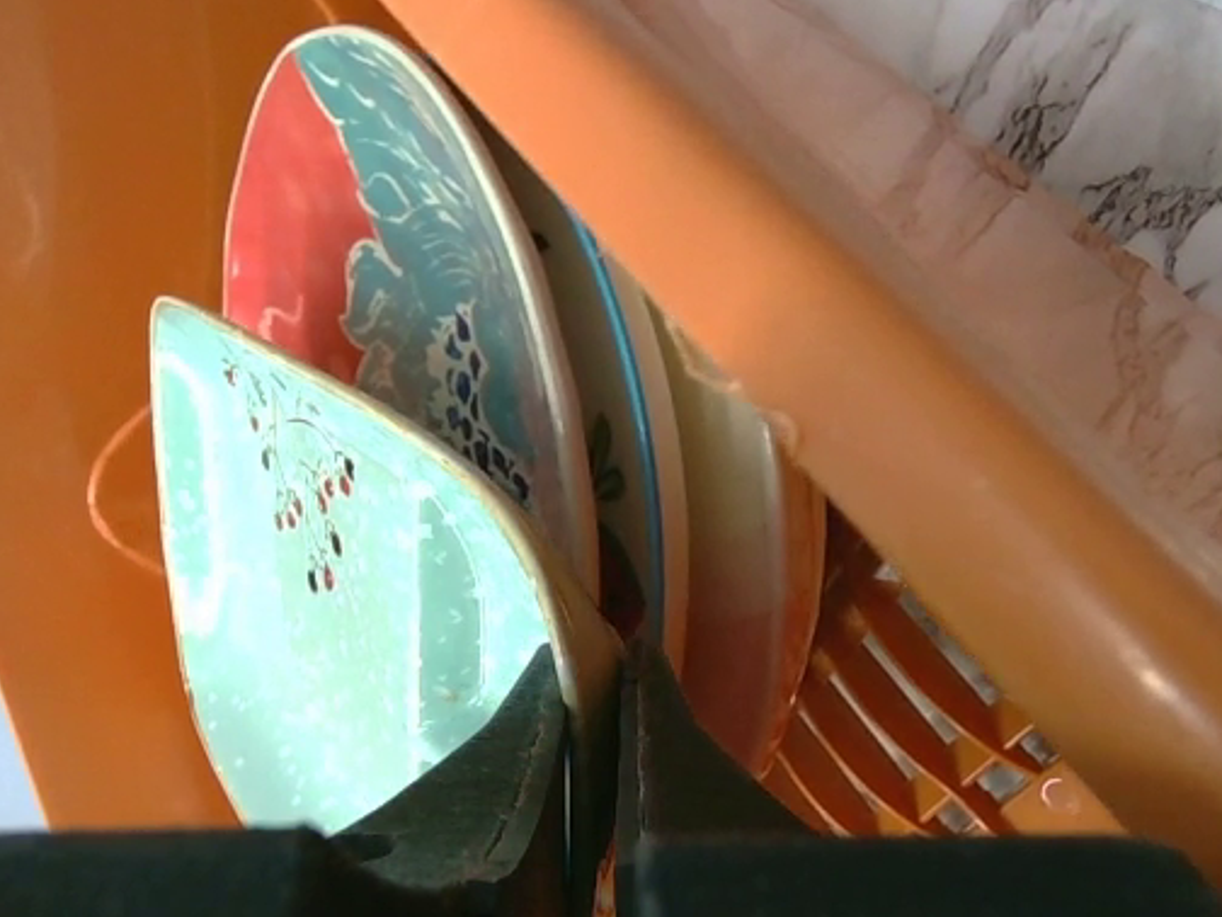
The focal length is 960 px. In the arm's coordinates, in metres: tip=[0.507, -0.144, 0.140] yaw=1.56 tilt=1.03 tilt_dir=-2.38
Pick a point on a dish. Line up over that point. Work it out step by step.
Dish: at (757, 515)
Spot straight below the gripper: (750, 627)
Offset right in the image ≈ 0.004 m
Offset up in the image ≈ 0.021 m
Image right, in the arm's axes = (cos(yaw), sin(yaw)) = (cos(1.56), sin(1.56)) = (0.011, 1.000)
Image up, in the arm's axes = (-sin(yaw), cos(yaw)) = (-1.000, 0.011)
Move = offset right * image right + offset up * image up = 0.004 * (0.011, 1.000) + 0.021 * (-1.000, 0.011) = (-0.021, 0.004) m
Target = tip + move = (0.507, -0.144) + (-0.021, 0.004) = (0.486, -0.140) m
Distance to move = sqrt((-0.021)^2 + 0.004^2) = 0.021 m
Lined up before the move (within 0.02 m)? 0.021 >= 0.02, so no
